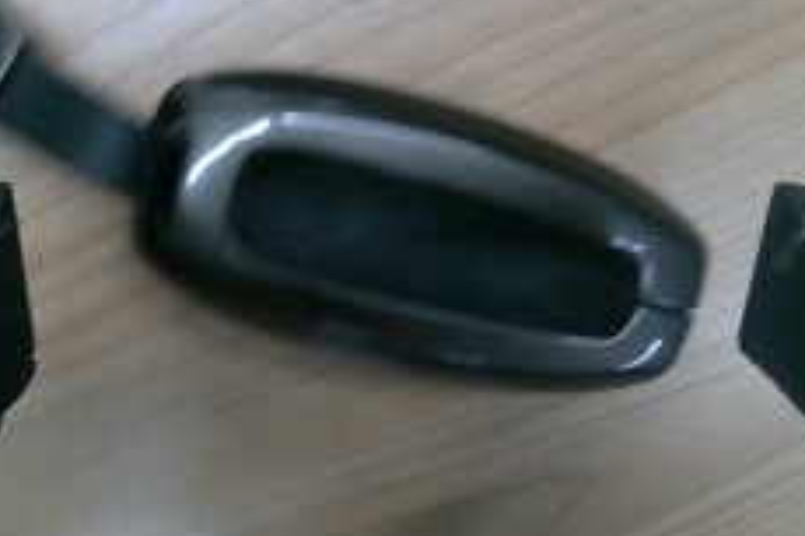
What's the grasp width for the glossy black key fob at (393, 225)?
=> About 38 mm.
